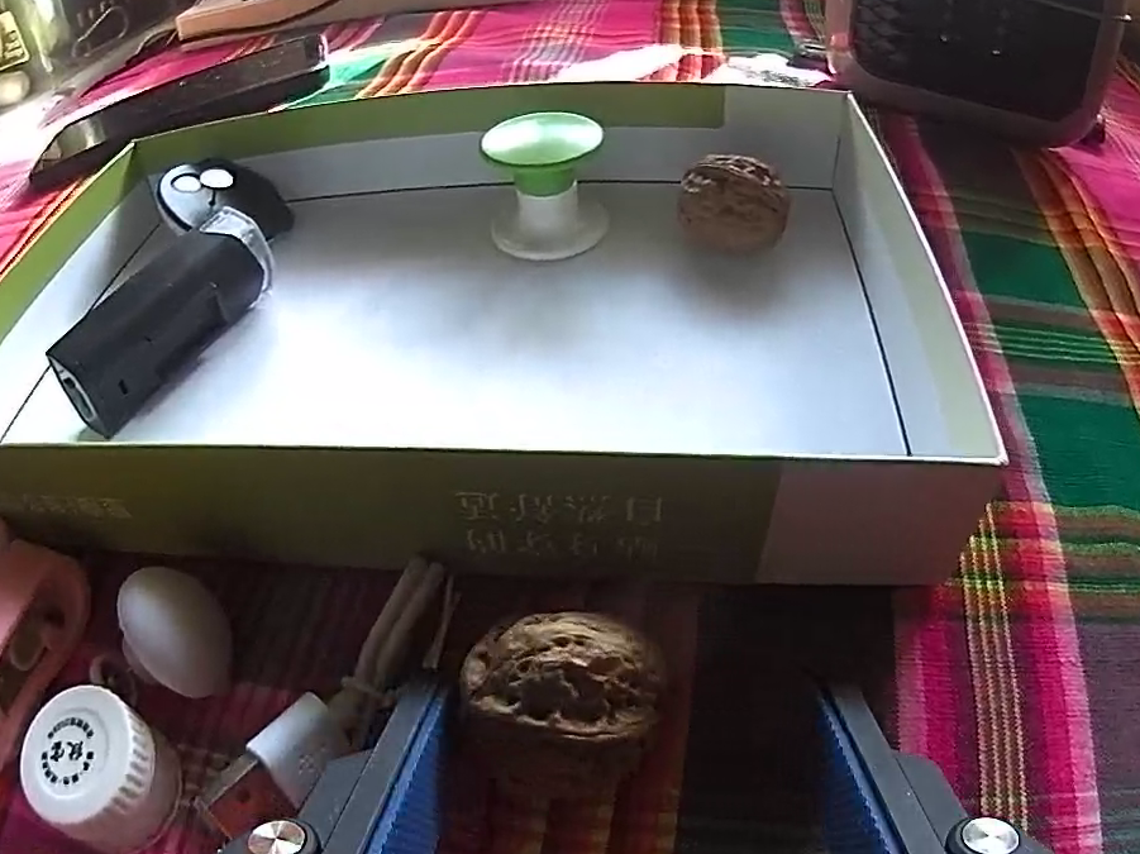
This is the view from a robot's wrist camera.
### Leave the rightmost of the two items and take the other. Which one gets taken, the green-topped white spool or the walnut?
the green-topped white spool

### Cropping steadily from the left border, which object starts losing pixels first: the walnut or the green-topped white spool?
the green-topped white spool

